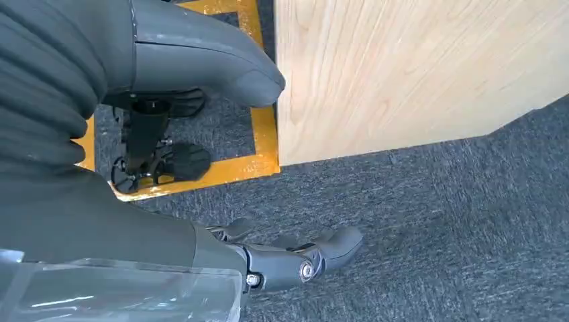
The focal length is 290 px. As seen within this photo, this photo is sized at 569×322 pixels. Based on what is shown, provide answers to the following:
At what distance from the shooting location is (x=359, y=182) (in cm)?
74.3

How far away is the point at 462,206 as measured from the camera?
2.382 feet

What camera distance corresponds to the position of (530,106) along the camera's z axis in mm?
621

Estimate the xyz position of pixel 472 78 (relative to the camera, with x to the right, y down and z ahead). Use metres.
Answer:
(0.301, -0.135, 0.462)

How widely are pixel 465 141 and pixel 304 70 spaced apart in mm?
617

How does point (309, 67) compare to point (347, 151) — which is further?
point (347, 151)

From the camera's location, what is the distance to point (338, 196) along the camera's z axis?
734mm

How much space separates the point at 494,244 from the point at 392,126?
1.333ft

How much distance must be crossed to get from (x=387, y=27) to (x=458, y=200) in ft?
1.903

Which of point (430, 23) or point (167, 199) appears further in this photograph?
point (167, 199)

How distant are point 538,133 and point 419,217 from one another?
0.416 m

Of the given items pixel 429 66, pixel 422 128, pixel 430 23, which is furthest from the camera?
pixel 422 128

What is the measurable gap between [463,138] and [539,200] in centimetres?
23.3

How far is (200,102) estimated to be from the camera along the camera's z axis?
789 mm

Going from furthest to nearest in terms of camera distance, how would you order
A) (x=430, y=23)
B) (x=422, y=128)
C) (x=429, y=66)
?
1. (x=422, y=128)
2. (x=429, y=66)
3. (x=430, y=23)

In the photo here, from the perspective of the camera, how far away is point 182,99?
0.784 m

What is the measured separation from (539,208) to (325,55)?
29.15 inches

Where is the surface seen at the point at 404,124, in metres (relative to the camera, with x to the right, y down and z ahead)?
(0.253, -0.081, 0.609)

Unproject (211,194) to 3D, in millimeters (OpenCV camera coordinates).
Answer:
(-187, 79, 738)

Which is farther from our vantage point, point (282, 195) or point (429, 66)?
point (282, 195)

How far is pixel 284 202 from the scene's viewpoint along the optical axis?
731mm

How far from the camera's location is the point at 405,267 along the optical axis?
68.8 cm

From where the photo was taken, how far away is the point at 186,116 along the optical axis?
0.783 m
